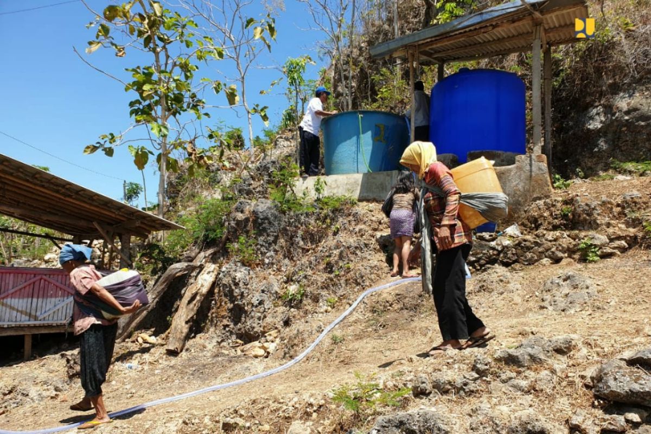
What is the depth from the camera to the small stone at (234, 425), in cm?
381.4
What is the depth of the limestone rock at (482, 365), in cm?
338.3
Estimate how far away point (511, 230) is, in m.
6.18
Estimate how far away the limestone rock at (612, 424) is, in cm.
272.1
